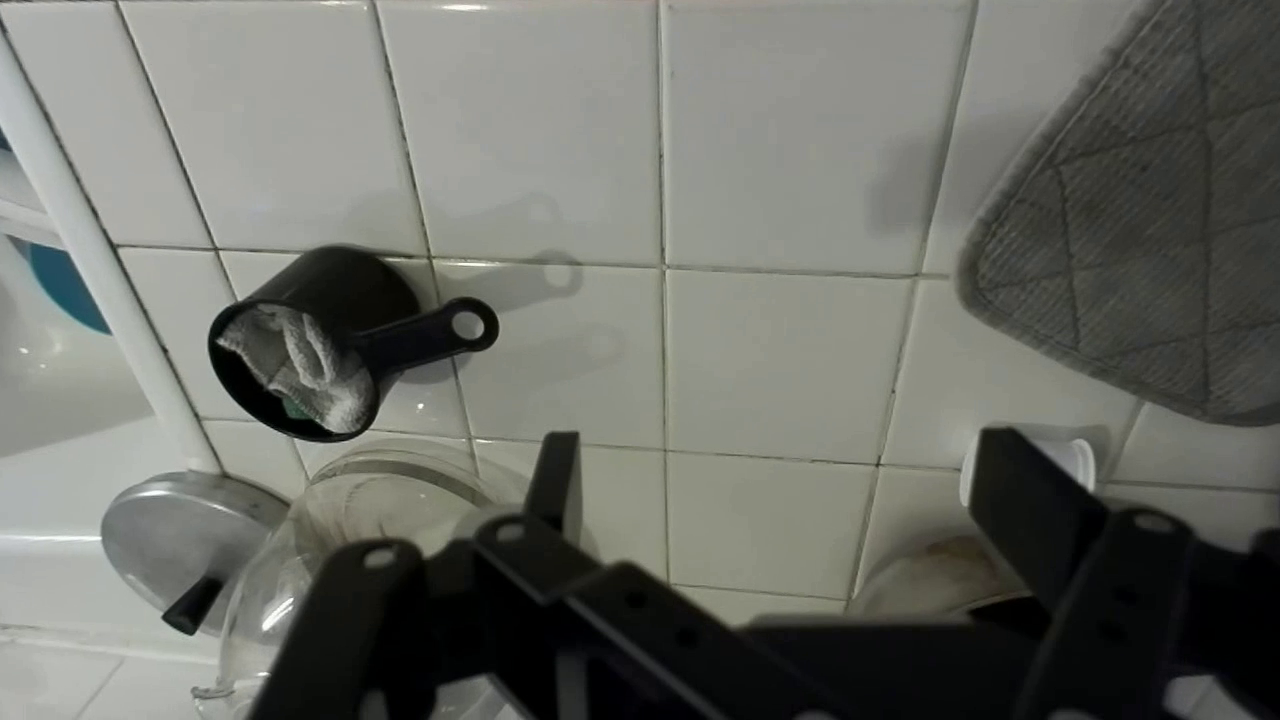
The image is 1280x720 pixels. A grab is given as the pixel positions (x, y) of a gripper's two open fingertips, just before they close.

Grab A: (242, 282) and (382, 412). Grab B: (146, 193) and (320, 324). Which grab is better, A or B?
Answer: A

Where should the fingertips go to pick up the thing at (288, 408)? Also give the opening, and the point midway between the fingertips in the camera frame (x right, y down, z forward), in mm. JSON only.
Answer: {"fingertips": [[275, 255], [409, 396]], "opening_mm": 90, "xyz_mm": [-144, -17, 352]}

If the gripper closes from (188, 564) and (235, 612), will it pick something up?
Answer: Yes

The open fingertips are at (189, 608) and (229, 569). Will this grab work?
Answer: Yes

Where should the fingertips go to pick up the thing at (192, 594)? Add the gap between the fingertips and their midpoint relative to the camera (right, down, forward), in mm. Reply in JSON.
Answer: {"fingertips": [[179, 563], [239, 613]], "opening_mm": 53, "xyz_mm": [-286, 146, 481]}

